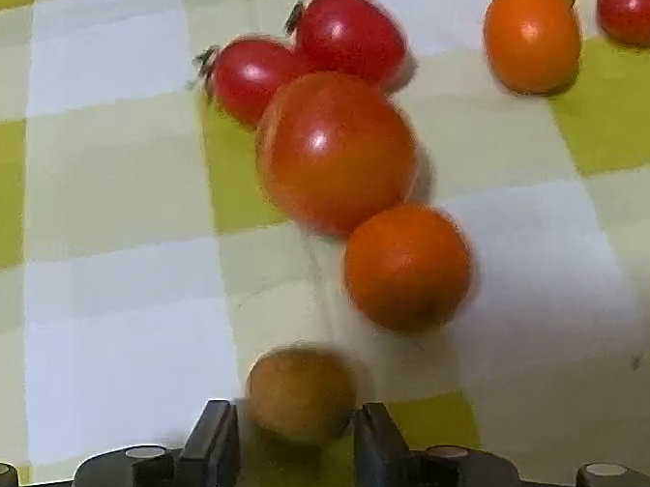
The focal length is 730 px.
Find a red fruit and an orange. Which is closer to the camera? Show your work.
Red fruit: at (631, 4), depth ≈ 22.6 cm
Orange: at (405, 261), depth ≈ 16.9 cm
Comparison: 16.9 < 22.6
Answer: orange
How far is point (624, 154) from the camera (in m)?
0.22
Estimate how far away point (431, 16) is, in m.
0.25
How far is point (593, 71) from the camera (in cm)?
23.5
